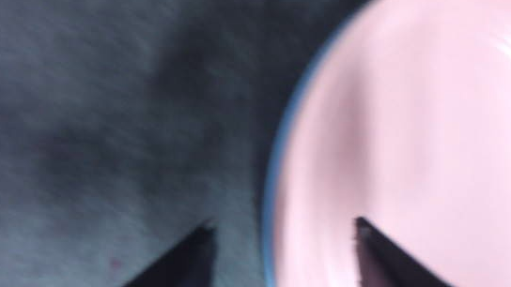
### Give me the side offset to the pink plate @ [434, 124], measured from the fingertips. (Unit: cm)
Right 6.8 cm

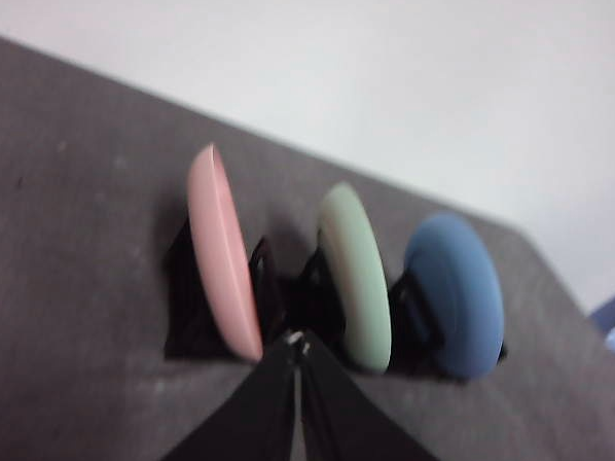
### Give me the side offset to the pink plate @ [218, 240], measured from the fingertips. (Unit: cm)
Left 5.8 cm

